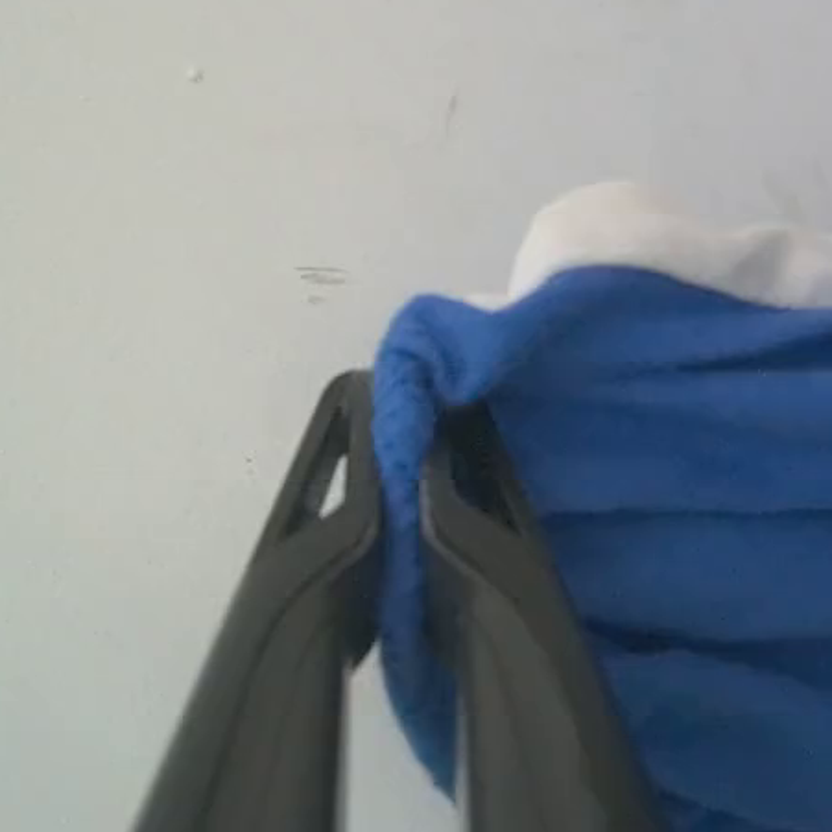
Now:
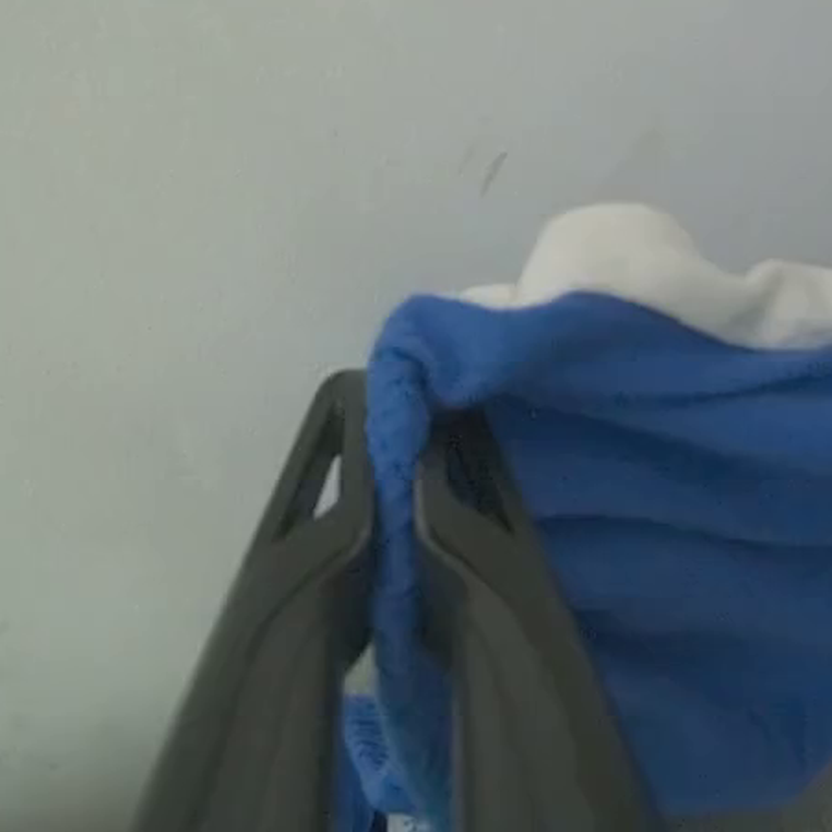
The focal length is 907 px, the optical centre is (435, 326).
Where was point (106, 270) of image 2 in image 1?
out of view
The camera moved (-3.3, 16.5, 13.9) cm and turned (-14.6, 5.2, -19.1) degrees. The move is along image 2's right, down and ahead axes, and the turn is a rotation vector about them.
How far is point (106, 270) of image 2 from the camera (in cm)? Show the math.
In image 1: out of view, so can't triangulate
Depth: about 24.9 cm
